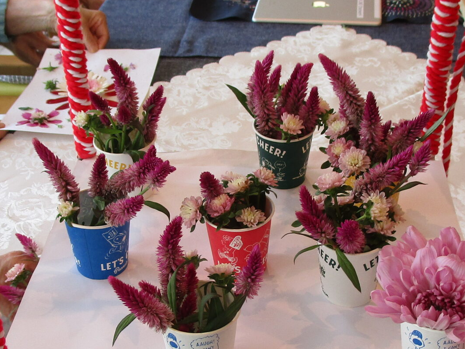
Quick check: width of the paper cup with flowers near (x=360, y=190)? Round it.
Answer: 0.12 m
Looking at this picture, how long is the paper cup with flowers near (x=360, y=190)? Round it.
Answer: 0.21 m
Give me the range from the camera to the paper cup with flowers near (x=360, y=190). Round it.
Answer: 0.86 m
